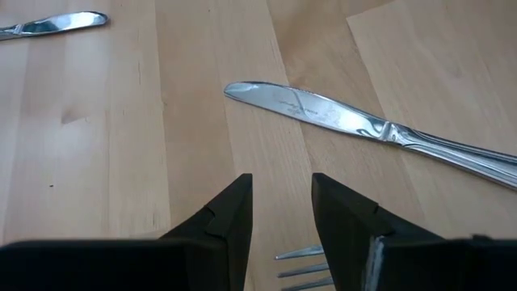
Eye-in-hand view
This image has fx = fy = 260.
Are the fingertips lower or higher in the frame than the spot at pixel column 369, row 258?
higher
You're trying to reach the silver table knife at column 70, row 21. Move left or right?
left
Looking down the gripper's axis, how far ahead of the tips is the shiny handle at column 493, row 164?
approx. 0.7 inches
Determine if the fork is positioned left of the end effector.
no
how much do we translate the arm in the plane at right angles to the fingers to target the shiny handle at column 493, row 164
right 4.1 inches and up 0.1 inches
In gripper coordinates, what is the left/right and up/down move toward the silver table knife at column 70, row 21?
left 7.4 inches and up 3.1 inches
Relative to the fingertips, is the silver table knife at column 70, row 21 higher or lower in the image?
higher
